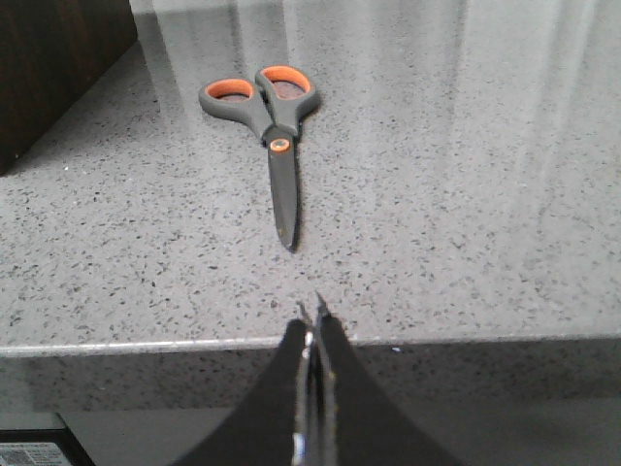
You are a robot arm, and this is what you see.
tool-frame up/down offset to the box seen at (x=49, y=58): Up 6.1 cm
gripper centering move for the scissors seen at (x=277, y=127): Left 2.0 cm, up 2.5 cm
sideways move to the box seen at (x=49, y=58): Left 17.2 cm
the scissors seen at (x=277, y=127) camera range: 28.4 cm
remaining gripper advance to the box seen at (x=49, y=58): 23.8 cm
